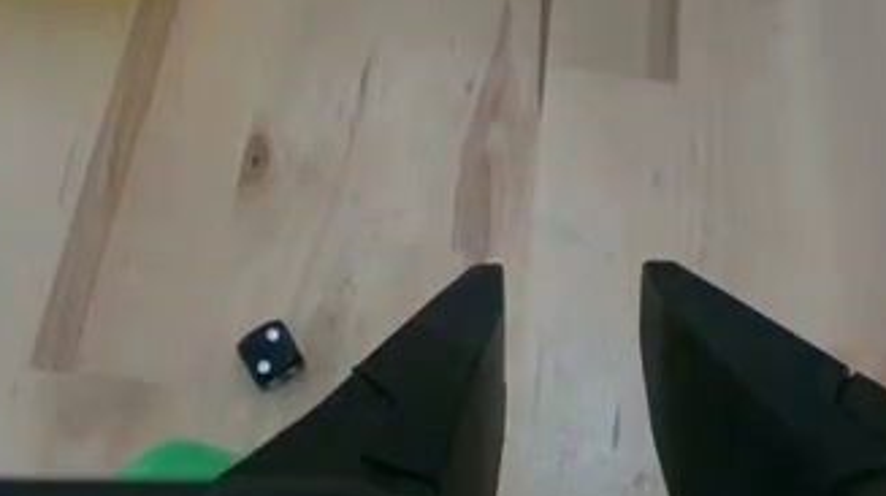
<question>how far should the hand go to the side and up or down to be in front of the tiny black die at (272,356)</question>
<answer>left 2.7 inches; down 2.9 inches</answer>
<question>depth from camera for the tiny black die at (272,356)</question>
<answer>8.9 inches</answer>
